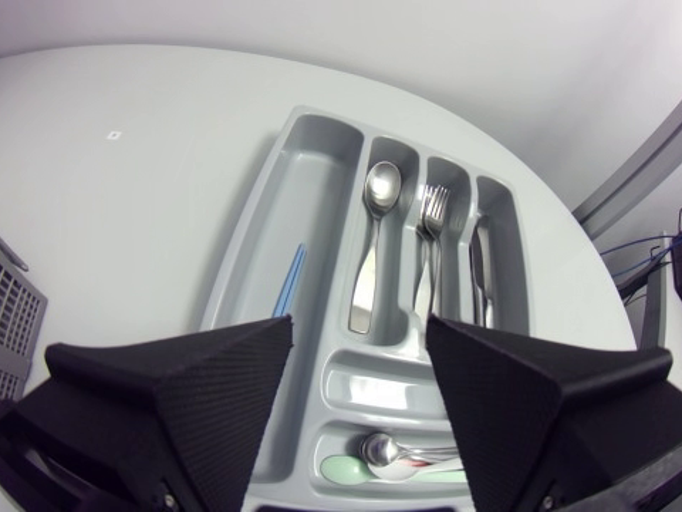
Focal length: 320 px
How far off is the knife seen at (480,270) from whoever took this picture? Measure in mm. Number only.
341
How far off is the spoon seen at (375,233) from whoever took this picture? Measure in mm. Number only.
331
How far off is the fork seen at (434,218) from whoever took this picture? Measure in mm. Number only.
354
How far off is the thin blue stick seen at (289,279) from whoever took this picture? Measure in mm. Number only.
284
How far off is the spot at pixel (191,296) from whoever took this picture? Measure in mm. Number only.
255
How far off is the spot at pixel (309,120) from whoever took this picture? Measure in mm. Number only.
328
